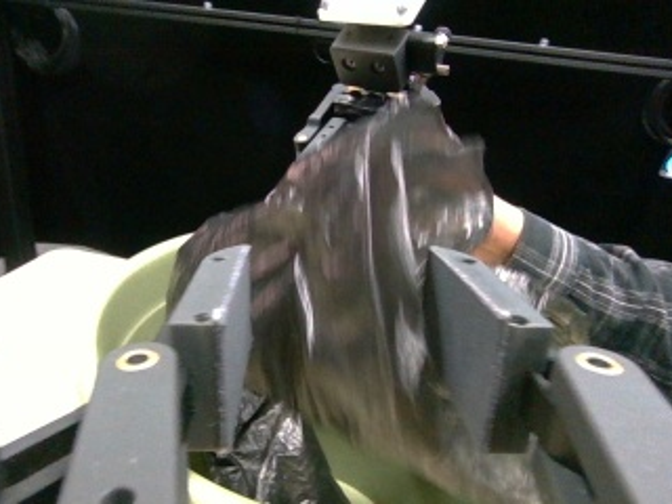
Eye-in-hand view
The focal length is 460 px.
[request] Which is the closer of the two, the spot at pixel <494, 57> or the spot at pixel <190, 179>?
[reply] The spot at pixel <494, 57>.
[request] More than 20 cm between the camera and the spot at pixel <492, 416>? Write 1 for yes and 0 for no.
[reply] 0
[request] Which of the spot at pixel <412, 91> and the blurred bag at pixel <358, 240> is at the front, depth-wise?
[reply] The blurred bag at pixel <358, 240>.
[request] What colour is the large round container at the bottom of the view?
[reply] Pale yellow-green
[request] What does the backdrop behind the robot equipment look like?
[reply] Dark, almost black
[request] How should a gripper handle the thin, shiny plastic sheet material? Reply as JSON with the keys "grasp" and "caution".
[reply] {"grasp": "pinch a gathered fold firmly between the fingers", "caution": "move slowly to avoid tearing it, and keep clear of the person's hand"}
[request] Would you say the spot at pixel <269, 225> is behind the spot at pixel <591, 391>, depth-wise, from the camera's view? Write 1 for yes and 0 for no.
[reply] 1
